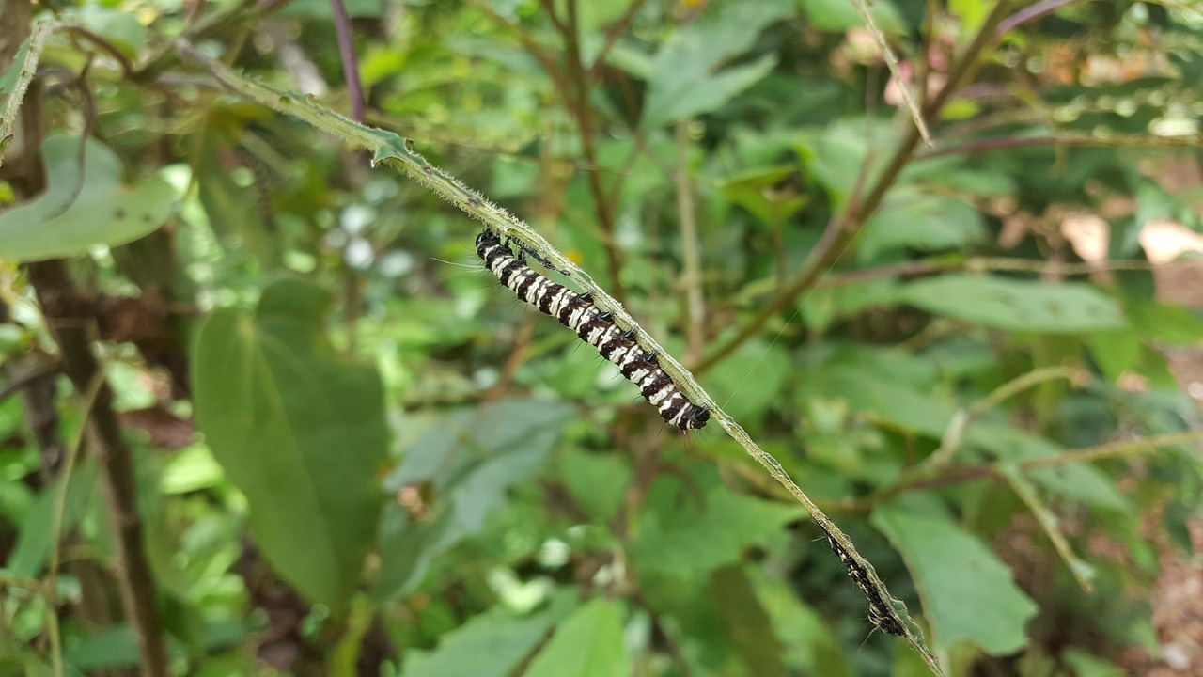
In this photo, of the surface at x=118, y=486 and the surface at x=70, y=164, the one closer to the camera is the surface at x=70, y=164.
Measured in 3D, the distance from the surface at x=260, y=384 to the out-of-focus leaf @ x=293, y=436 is 15 mm.
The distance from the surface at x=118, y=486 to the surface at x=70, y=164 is 80 mm.
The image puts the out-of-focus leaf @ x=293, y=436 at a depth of 214 mm.
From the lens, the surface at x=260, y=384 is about 213 mm away.
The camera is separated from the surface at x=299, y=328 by 220 mm.
